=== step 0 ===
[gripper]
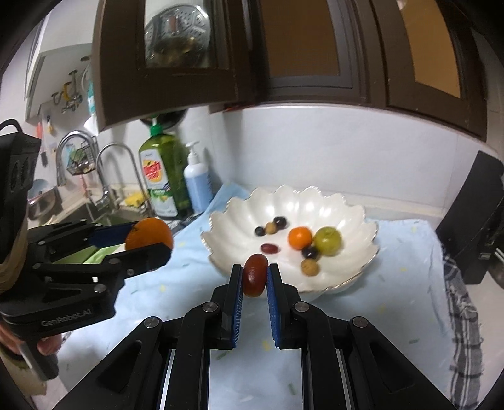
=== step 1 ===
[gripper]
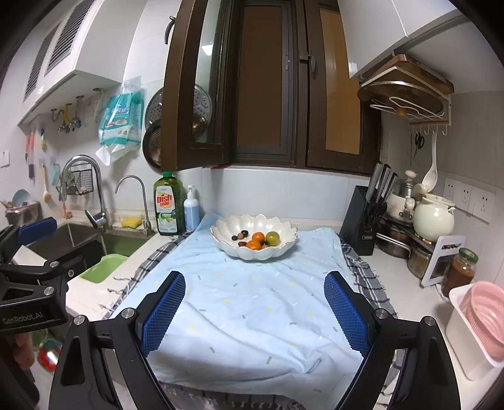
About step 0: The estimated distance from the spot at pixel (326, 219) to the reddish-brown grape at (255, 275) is 29 cm.
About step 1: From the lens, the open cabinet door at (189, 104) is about 44 cm away.
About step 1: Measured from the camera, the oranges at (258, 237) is 64 cm away.
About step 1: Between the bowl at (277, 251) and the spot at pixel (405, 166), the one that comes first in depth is the bowl at (277, 251).
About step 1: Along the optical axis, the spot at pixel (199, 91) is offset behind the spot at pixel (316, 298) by 20 cm.
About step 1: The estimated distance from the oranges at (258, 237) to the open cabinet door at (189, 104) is 46 cm.
